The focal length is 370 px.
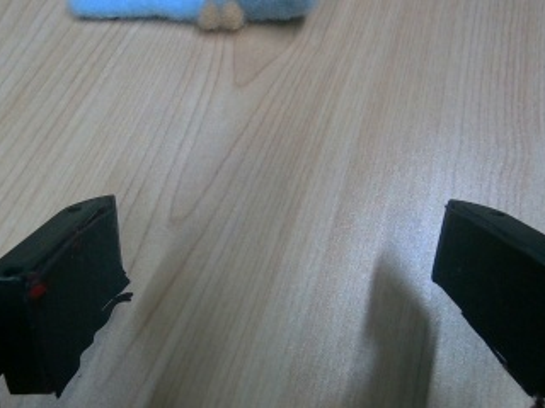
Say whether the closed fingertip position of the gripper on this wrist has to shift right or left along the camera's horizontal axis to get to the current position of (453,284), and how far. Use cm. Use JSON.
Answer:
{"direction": "right", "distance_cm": 4.1}

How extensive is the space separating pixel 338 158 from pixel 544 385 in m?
0.081

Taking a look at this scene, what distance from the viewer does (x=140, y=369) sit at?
0.097 m

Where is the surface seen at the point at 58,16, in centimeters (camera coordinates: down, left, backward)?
(-8.3, 9.4, -15.4)

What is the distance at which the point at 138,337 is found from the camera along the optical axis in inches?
3.97

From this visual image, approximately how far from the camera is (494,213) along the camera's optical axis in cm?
8.5

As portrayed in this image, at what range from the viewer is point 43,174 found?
12.1cm

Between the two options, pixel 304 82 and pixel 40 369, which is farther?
pixel 304 82

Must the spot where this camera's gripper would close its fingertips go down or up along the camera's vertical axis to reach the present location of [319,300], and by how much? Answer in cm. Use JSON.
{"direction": "down", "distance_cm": 2.0}

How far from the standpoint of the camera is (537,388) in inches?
2.68

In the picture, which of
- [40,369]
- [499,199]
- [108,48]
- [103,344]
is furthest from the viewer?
[108,48]

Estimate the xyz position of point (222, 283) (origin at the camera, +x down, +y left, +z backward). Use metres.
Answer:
(0.023, 0.015, -0.109)

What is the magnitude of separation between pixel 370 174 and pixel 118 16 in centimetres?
12.4

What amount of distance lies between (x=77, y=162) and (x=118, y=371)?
0.071 m

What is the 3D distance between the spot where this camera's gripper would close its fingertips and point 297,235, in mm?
8

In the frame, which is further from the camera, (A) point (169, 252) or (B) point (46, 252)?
(A) point (169, 252)

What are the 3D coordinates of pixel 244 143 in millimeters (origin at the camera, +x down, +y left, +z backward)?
(-21, 10, -130)

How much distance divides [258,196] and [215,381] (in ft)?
0.185

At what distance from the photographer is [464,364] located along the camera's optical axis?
0.103 m

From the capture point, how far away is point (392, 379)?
10.0cm

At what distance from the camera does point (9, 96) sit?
13.5cm

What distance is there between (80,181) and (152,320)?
5.4cm

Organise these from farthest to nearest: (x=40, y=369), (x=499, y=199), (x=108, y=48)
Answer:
1. (x=108, y=48)
2. (x=499, y=199)
3. (x=40, y=369)

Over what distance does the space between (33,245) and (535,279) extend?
0.090 meters

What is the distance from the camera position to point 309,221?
0.118 m

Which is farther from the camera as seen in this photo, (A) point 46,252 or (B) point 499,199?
(B) point 499,199

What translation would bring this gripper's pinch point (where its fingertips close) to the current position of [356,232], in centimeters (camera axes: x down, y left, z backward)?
(0.1, -2.5, -0.4)
